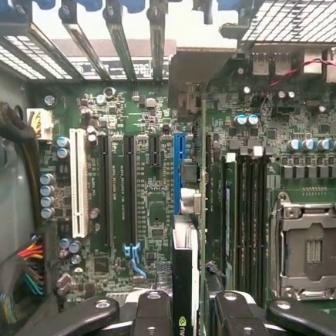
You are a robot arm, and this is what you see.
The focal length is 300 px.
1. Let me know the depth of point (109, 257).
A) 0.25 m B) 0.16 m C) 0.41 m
A
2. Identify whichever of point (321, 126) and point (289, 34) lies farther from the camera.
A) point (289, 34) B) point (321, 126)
B
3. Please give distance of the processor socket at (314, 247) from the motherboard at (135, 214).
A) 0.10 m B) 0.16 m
B
